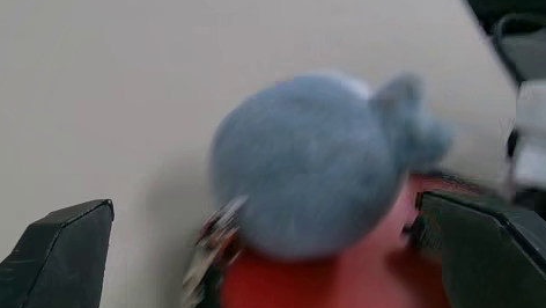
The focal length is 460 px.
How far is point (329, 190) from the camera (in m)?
0.17
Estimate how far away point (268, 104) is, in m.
0.19
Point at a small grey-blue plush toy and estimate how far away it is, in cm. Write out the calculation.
Pixel: (318, 152)
Edges: (239, 211), (421, 90)
Size in pixels = √((421 − 239)² + (211 − 90)²) = 219 px
Real size ≈ 8.4 cm
Distance from the camera = focal length × real size ÷ size in pixels = 460 × 8.4 ÷ 219 = 17.6 cm
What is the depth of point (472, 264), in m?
0.08
